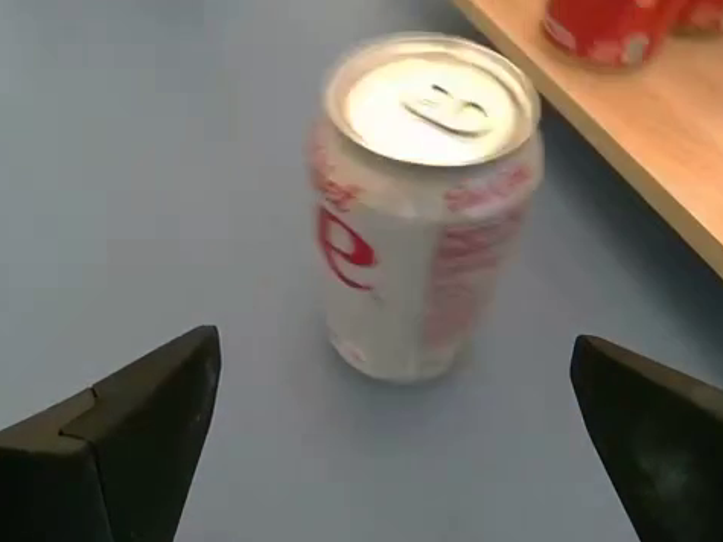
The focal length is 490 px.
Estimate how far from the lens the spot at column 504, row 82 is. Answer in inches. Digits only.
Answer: 5.3
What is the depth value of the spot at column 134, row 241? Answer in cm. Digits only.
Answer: 25.4
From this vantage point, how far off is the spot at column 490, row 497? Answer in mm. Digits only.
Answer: 185
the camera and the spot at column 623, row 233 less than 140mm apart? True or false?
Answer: False
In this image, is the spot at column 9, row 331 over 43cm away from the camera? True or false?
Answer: False
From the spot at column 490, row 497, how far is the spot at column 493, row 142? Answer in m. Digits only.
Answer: 0.133
